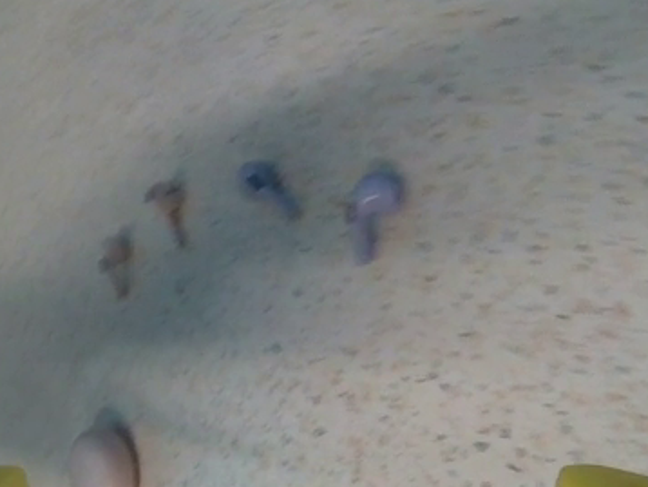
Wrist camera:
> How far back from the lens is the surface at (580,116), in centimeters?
~20.2cm
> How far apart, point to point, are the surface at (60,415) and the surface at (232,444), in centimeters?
~17.3cm
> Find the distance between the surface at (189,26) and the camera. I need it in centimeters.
~33.6cm
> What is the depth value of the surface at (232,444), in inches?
~12.2in
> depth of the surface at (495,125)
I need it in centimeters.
~22.1cm
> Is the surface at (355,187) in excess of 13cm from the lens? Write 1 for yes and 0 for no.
1
